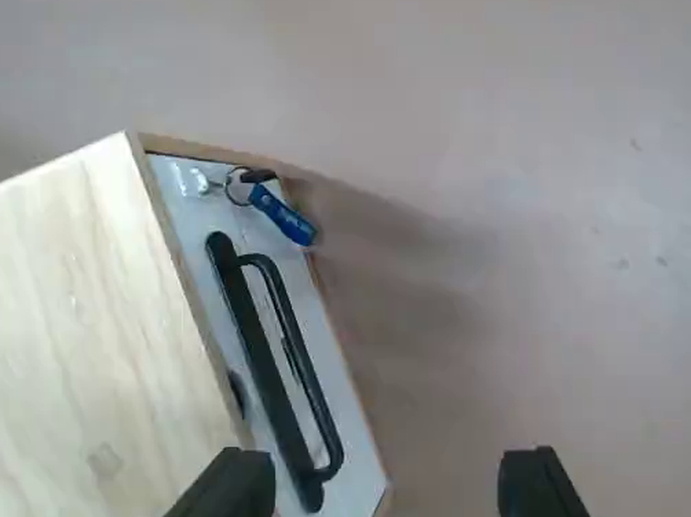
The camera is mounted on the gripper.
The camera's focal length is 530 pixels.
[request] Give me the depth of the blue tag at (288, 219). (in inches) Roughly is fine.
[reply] 17 in from the camera.
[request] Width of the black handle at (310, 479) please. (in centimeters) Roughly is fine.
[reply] 4 cm or so.
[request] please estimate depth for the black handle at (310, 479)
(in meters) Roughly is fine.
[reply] About 0.37 m from the camera.
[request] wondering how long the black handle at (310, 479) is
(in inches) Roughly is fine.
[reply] Roughly 7 in at its longest.
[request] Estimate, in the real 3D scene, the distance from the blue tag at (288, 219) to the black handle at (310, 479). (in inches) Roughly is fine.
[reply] approx 8 in
